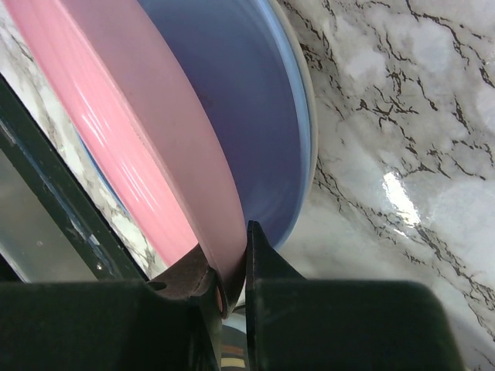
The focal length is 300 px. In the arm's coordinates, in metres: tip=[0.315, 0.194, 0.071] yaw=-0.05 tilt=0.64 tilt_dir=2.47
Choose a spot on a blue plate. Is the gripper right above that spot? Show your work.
Blue plate: at (230, 45)
Where the gripper would land: (276, 188)
Gap right in the image ≈ -0.035 m
Gap up in the image ≈ 0.076 m
Image right, in the arm's axes = (cos(yaw), sin(yaw)) = (cos(-0.05), sin(-0.05)) = (0.999, -0.050)
Image up, in the arm's axes = (-sin(yaw), cos(yaw)) = (0.050, 0.999)
Move = gap right · image right + gap up · image up = -0.035 · (0.999, -0.050) + 0.076 · (0.050, 0.999) = (-0.031, 0.078) m
New position = tip + move = (0.315, 0.194) + (-0.031, 0.078) = (0.284, 0.272) m
Length of the move = √((-0.031)² + 0.078²) = 0.084 m
Lined up (within 0.02 m)? 0.084 ≥ 0.02, so no
